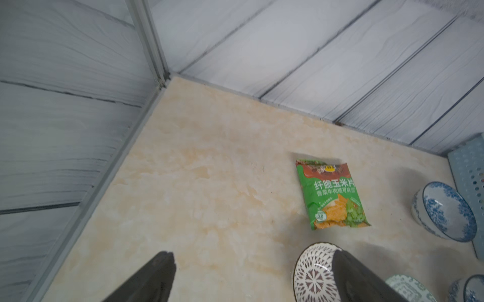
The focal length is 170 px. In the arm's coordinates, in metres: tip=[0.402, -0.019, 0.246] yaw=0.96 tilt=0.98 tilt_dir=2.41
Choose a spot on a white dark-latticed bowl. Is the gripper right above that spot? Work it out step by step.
White dark-latticed bowl: at (313, 279)
Going straight down, the gripper lands at: (223, 254)
Gap right in the image ≈ 0.152 m
Gap up in the image ≈ -0.035 m
Image right, in the arm's axes = (cos(yaw), sin(yaw)) = (cos(0.96), sin(0.96)) = (0.574, 0.819)
Image up, in the arm's axes = (-sin(yaw), cos(yaw)) = (-0.819, 0.574)
Move = gap right × image right + gap up × image up = 0.152 × (0.574, 0.819) + (-0.035) × (-0.819, 0.574) = (0.116, 0.104) m
New position = tip + move = (0.402, -0.019) + (0.116, 0.104) = (0.518, 0.085) m
Length of the move = √(0.116² + 0.104²) = 0.156 m
Lined up (within 0.02 m)? 0.156 ≥ 0.02, so no
